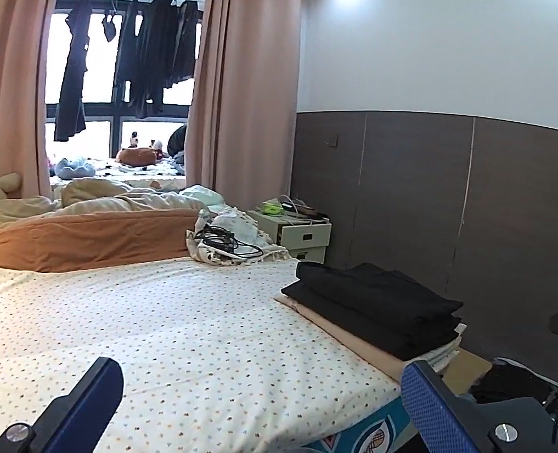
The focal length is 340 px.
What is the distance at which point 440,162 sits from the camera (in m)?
1.545

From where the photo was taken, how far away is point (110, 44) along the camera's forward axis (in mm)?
1988

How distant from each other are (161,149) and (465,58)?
2.260 m

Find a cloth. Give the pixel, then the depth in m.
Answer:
(242, 224), 1.366 m

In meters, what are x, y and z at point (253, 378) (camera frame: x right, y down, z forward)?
(-0.042, 0.256, 0.528)

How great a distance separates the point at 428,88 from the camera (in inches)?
60.45

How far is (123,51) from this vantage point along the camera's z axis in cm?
197.2

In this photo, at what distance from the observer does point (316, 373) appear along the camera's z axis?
22.13 inches

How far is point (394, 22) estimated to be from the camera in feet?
5.289

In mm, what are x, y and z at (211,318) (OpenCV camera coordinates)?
(-155, 211, 742)

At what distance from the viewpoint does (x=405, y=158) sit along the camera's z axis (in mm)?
1710

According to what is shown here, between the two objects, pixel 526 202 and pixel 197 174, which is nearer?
pixel 526 202

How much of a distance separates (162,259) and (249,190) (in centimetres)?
108.3

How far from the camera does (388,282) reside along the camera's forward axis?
0.766 m

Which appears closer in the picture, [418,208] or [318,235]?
[418,208]

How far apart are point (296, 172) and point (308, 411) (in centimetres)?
203.9

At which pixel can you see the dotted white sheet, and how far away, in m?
(130,333), 0.630 m

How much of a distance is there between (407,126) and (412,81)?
261mm

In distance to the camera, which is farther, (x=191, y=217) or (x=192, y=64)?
(x=192, y=64)
